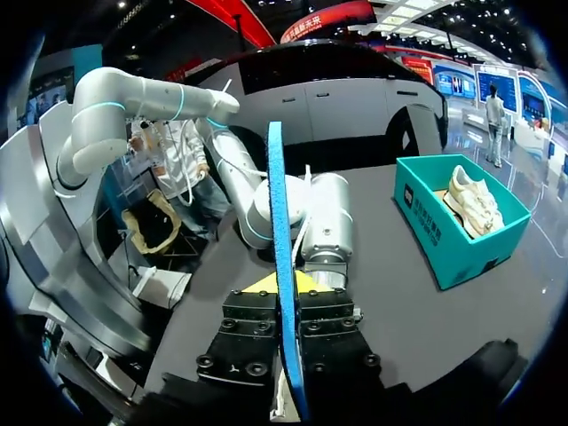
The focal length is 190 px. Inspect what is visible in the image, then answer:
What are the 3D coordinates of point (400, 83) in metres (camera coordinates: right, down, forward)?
(1.478, -1.582, 1.764)

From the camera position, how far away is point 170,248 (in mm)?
1589

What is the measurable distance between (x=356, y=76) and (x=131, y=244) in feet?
9.187

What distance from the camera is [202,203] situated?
120.2 cm

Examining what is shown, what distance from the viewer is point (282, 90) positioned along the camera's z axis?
6.738 feet

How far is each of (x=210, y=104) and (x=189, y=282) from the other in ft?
1.654

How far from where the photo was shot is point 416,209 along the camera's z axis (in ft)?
1.308

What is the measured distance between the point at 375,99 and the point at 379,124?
1.142ft

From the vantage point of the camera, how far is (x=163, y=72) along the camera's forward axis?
375.8cm

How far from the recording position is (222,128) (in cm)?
50.5

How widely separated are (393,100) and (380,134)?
1.735 feet

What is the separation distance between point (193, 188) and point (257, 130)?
157.4 cm

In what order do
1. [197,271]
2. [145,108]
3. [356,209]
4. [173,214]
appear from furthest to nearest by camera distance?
1. [173,214]
2. [356,209]
3. [197,271]
4. [145,108]

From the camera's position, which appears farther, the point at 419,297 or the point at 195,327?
the point at 195,327

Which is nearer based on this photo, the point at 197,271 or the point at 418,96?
the point at 197,271

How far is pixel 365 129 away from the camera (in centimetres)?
221.7

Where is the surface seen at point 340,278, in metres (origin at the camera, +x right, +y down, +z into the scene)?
(0.073, 0.103, 0.242)

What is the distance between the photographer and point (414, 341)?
0.207 meters

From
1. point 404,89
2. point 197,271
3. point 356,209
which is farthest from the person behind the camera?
point 404,89

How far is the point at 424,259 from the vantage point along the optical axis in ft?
1.131

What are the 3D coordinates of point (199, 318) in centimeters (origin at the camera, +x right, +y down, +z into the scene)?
(-20.5, 26.3, 34.1)

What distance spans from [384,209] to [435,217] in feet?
0.744

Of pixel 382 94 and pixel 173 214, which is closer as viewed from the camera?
pixel 173 214
